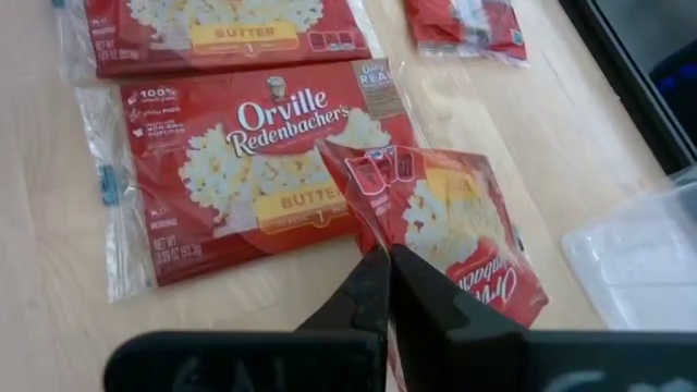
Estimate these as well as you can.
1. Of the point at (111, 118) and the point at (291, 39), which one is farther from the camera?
The point at (291, 39).
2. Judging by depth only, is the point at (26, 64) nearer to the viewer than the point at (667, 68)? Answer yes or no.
Yes.
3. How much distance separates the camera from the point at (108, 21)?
184 mm.
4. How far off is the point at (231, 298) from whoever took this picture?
165 mm.
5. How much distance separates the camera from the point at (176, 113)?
178 mm.
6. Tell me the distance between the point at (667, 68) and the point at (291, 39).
2345 mm.
